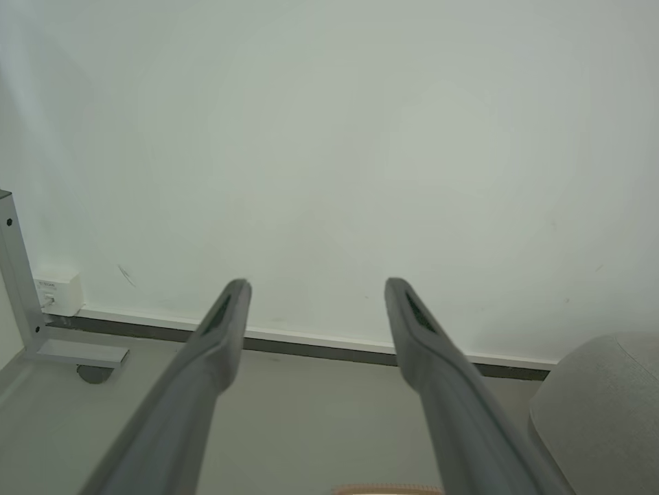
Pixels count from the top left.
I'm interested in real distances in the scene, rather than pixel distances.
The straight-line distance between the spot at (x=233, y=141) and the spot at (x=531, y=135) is 55 centimetres.
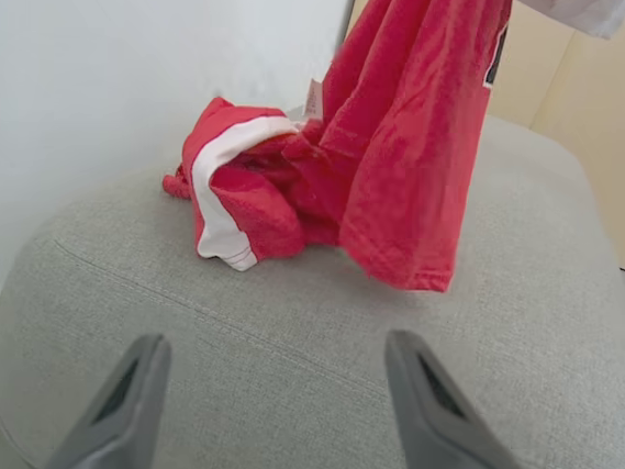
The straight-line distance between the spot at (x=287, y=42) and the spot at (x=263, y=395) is 109 centimetres.
